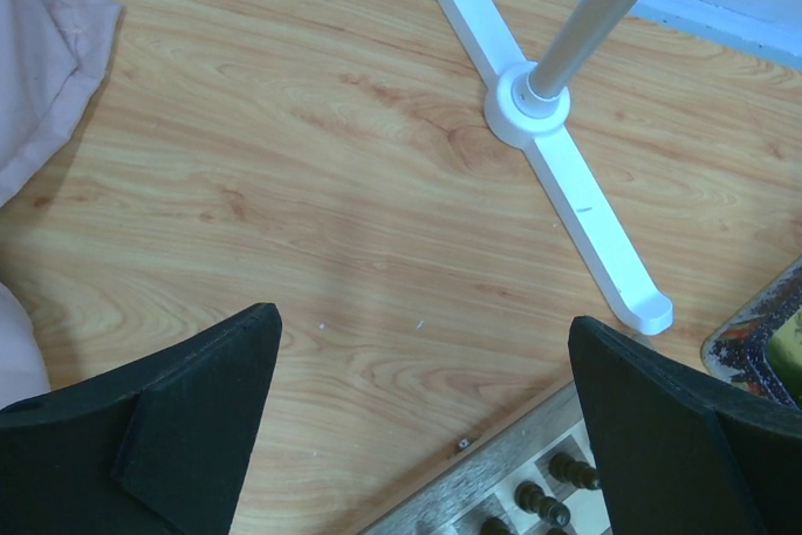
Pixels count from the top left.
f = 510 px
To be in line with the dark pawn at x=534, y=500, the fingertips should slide 2.5 inches to the right.
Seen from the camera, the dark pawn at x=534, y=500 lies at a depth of 11.4 inches.
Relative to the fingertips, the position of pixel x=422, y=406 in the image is lower.
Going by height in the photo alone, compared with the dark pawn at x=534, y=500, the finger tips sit higher.
